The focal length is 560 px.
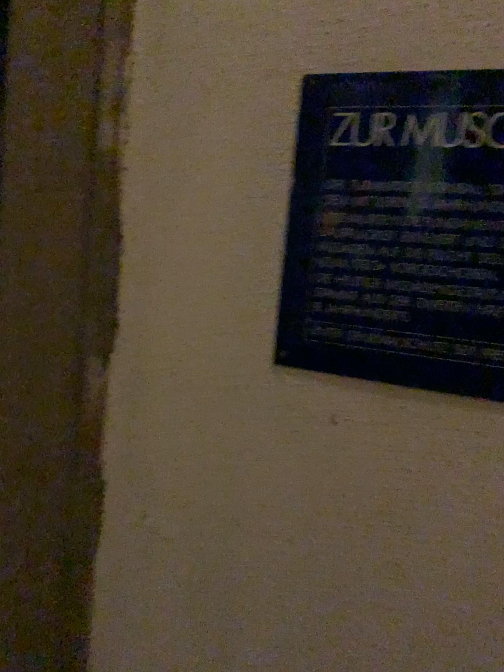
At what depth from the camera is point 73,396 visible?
703 mm

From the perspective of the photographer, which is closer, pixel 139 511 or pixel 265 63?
pixel 265 63

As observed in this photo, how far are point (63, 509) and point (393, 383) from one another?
438 millimetres

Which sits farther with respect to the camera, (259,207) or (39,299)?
(39,299)

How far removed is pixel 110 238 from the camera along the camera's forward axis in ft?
2.04

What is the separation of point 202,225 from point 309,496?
11.7 inches

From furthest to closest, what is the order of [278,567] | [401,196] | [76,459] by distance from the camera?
[76,459], [278,567], [401,196]

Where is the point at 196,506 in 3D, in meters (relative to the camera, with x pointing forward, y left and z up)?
(0.61, 0.06, -0.19)

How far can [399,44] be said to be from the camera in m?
0.51

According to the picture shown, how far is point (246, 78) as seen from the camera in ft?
1.82

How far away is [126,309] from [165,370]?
0.08 metres

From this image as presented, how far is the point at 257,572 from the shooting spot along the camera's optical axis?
59 centimetres

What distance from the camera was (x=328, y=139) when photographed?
1.74 ft

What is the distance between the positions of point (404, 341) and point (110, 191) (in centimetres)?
35

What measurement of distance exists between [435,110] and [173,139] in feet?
0.87

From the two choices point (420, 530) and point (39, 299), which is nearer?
point (420, 530)

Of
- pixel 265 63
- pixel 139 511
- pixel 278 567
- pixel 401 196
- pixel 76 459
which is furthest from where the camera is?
pixel 76 459

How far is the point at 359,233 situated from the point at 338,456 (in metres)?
0.22

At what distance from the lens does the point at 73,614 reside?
2.24ft

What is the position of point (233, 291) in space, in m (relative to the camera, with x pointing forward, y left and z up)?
(0.58, 0.02, 0.04)

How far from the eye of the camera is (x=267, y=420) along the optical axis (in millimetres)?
574

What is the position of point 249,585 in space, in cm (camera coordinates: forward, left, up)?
(60, 0, -27)

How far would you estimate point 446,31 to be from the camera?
1.60 feet
